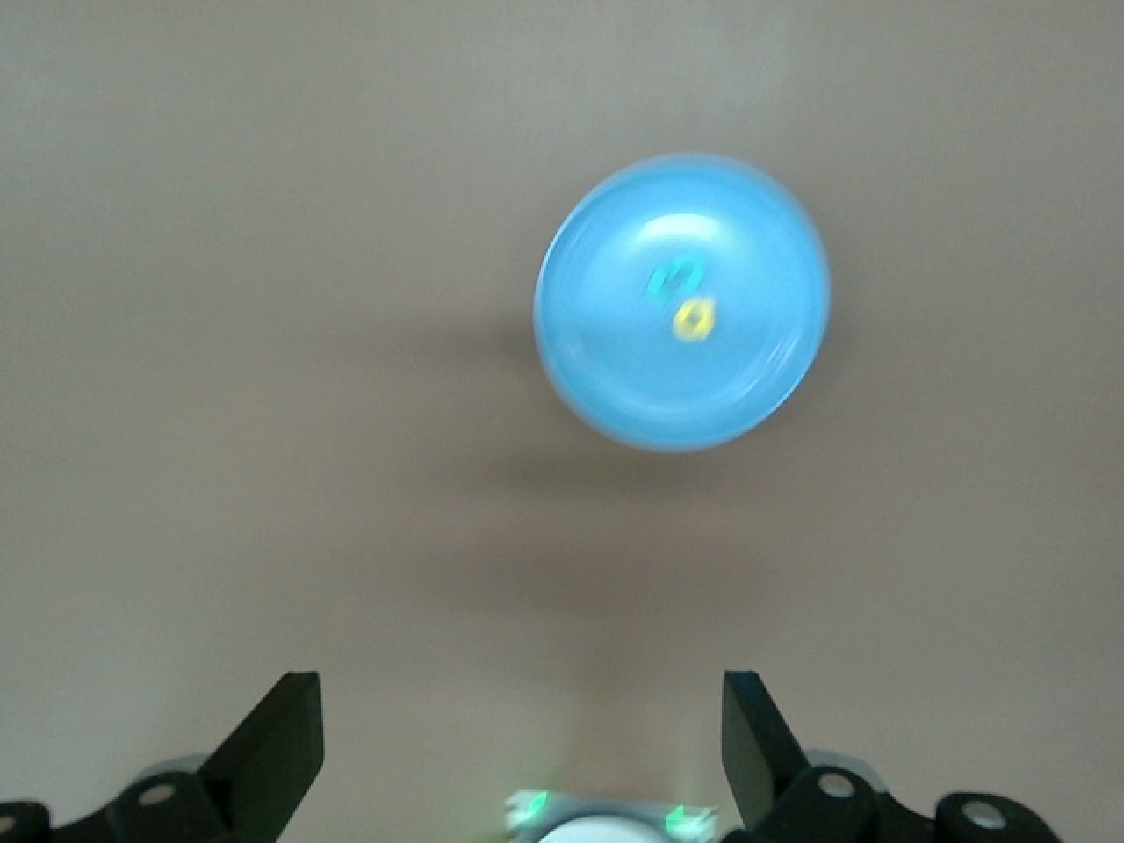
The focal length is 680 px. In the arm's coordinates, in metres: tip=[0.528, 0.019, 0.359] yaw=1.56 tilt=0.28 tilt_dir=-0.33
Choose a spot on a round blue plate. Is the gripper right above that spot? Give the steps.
Round blue plate: at (680, 297)
Where the gripper would land: (593, 346)
Error right in the image ~ 0.062 m
Error up in the image ~ 0.035 m
Image right, in the arm's axes = (cos(yaw), sin(yaw)) = (cos(1.56), sin(1.56)) = (0.011, 1.000)
Image up, in the arm's axes = (-sin(yaw), cos(yaw)) = (-1.000, 0.011)
Move = error right * image right + error up * image up = 0.062 * (0.011, 1.000) + 0.035 * (-1.000, 0.011) = (-0.034, 0.062) m
Target = tip + move = (0.528, 0.019) + (-0.034, 0.062) = (0.494, 0.081) m
Distance to move = sqrt((-0.034)**2 + 0.062**2) = 0.071 m
Lined up (within 0.02 m)? 0.071 >= 0.02, so no
